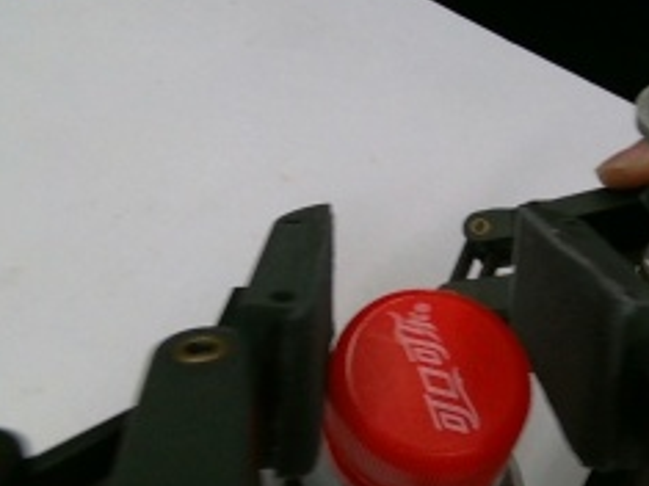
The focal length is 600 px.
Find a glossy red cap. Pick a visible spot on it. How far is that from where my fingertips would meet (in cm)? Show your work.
Where the fingertips would meet: at (435, 291), depth ≈ 11.4 cm
Glossy red cap: at (426, 401), depth ≈ 8.8 cm
Ahead = object depth - fingertip depth = 8.8 - 11.4 = -2.6 cm
Right of the fingertips ≈ -0.3 cm
Down from the fingertips ≈ 1.5 cm
Total distance = √(ahead² + right² + down²) = √((-2.6)² + (-0.3)² + 1.5²) = 3.0 cm
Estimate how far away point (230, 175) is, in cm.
35.2
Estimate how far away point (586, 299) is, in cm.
8.7
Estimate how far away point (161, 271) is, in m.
0.306
